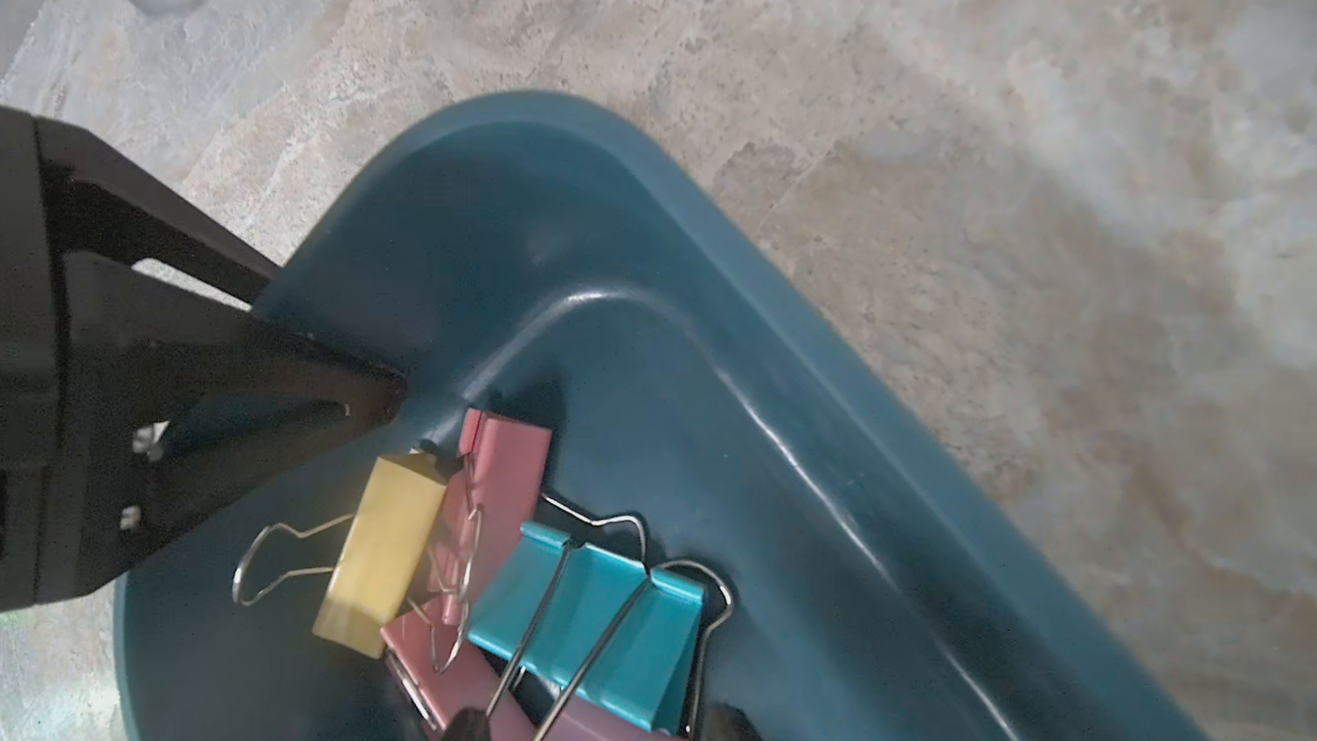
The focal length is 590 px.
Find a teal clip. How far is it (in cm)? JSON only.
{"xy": [634, 681], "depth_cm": 12.9}
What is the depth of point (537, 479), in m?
0.159
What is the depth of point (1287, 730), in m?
0.101
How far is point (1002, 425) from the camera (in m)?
0.124
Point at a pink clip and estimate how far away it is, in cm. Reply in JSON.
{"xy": [495, 484], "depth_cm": 15.3}
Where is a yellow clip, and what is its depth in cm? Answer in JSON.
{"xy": [396, 516], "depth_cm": 16.1}
